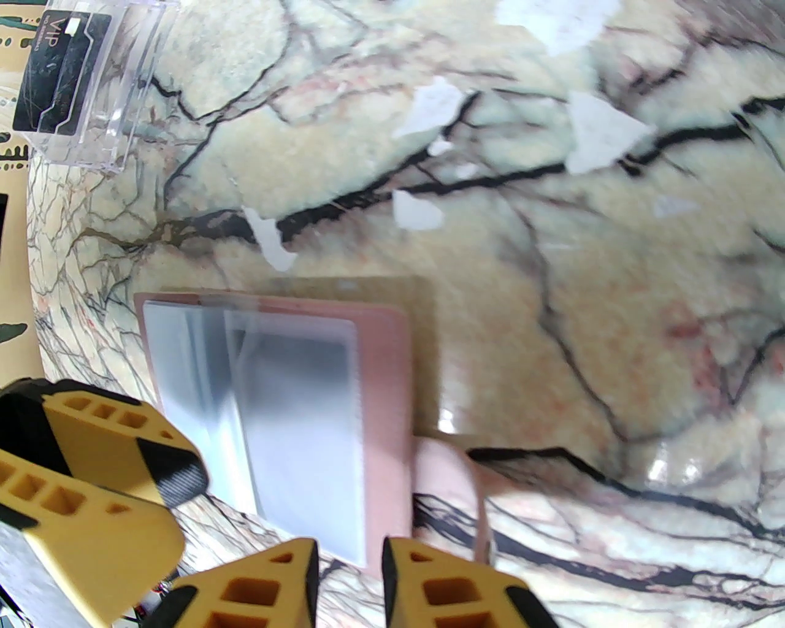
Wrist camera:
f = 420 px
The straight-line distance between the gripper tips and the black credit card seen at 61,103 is 26.9 cm.
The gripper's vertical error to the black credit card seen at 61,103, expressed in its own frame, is 12.2 cm up.
